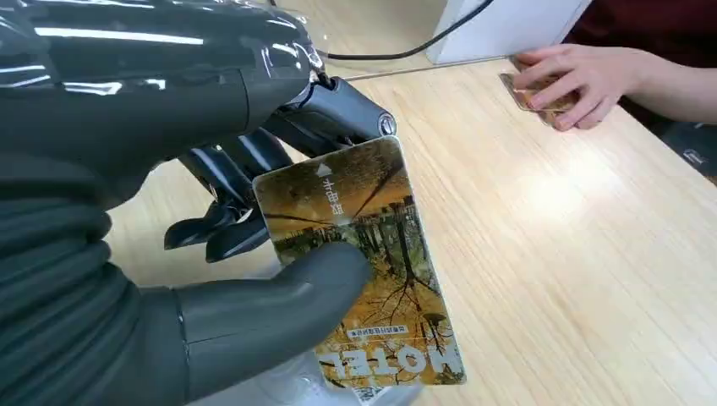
camera to the point at (x=560, y=69) distance pls
Reply in plain English. Answer: The camera is separated from the point at (x=560, y=69) by 33.0 cm.
camera to the point at (x=650, y=63) distance pls
Reply in plain English. Answer: The camera is separated from the point at (x=650, y=63) by 34.2 cm.
camera to the point at (x=451, y=288) distance pls
Reply in plain English. Answer: The camera is separated from the point at (x=451, y=288) by 20.9 cm.
camera to the point at (x=582, y=123) distance pls
Reply in plain English. Answer: The camera is separated from the point at (x=582, y=123) by 33.0 cm.
camera to the point at (x=588, y=120) distance pls
Reply in plain English. Answer: The camera is separated from the point at (x=588, y=120) by 32.8 cm.
camera to the point at (x=532, y=110) distance pls
Reply in plain English. Answer: The camera is separated from the point at (x=532, y=110) by 34.1 cm.
